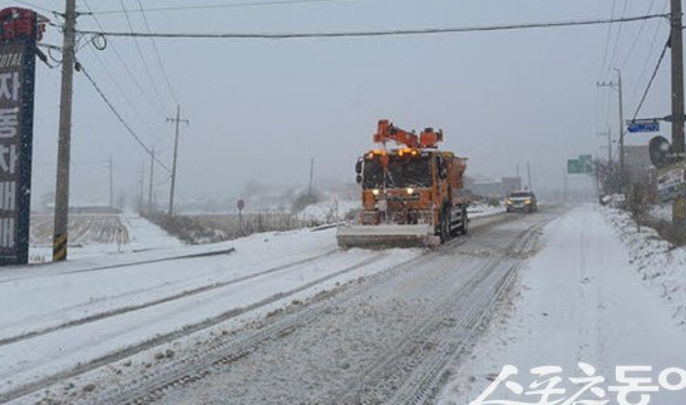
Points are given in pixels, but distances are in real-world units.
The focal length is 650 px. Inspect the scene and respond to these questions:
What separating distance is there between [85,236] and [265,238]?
76.9ft

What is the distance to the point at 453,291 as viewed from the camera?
1052 centimetres

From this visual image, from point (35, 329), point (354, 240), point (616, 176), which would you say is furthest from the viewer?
point (616, 176)

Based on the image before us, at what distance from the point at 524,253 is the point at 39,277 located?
11.1m

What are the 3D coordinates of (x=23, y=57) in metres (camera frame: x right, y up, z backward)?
(-7.54, 3.43, -15.35)

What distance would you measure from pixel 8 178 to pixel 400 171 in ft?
34.1

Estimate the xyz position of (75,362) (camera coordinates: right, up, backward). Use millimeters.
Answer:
(-2614, -1571, -6368)

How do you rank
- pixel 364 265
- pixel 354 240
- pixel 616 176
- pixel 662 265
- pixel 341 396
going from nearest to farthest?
pixel 341 396, pixel 662 265, pixel 364 265, pixel 354 240, pixel 616 176

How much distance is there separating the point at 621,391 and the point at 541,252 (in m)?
11.7

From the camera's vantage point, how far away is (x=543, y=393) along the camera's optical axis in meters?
5.28

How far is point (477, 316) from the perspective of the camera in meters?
8.43

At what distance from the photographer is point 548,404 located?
16.5 feet

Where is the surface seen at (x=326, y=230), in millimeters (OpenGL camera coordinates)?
(-648, -1100, -26038)

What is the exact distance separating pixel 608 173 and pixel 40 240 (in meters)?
49.3

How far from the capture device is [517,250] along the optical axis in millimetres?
17426

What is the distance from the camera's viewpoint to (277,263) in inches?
579

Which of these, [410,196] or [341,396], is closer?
[341,396]

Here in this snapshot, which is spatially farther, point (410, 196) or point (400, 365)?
point (410, 196)

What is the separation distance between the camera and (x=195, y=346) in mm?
6962

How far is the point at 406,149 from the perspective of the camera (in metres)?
19.4

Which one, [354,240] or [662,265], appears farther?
[354,240]

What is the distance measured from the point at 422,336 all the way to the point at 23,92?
40.0 feet

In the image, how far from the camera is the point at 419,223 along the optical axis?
18556 millimetres
